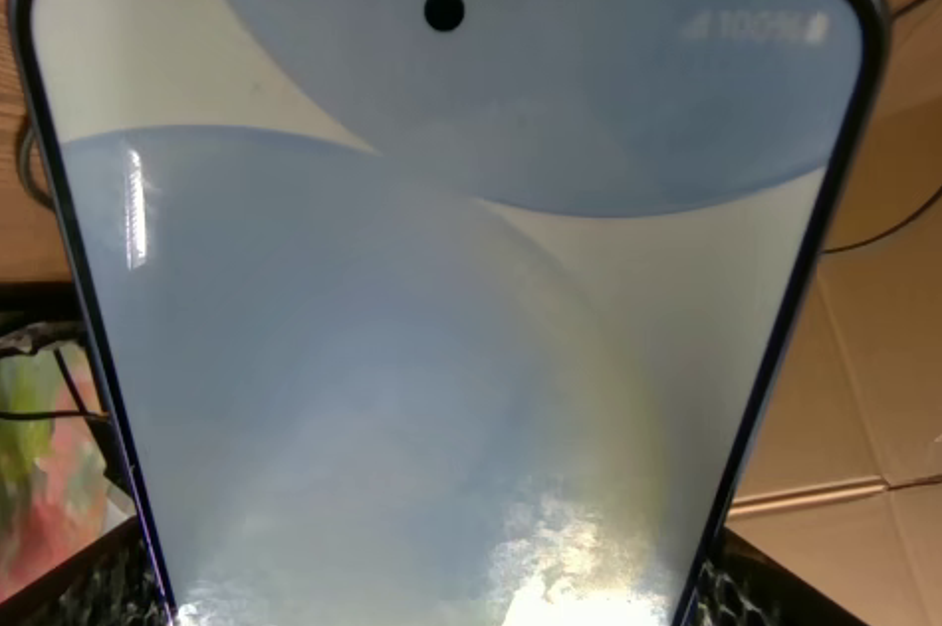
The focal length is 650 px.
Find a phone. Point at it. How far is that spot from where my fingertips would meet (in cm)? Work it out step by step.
Where the fingertips would meet: at (431, 552), depth ≈ 9.5 cm
Phone: at (447, 187), depth ≈ 6.5 cm
Forward = object depth - fingertip depth = 6.5 - 9.5 = -3.0 cm
Right of the fingertips ≈ 0.2 cm
Down from the fingertips ≈ -4.8 cm
Total distance = √(forward² + right² + down²) = √((-3.0)² + 0.2² + (-4.8)²) = 5.7 cm
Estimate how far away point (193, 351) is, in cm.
7.5
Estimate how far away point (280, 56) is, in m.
0.060
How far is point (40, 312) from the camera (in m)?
0.441
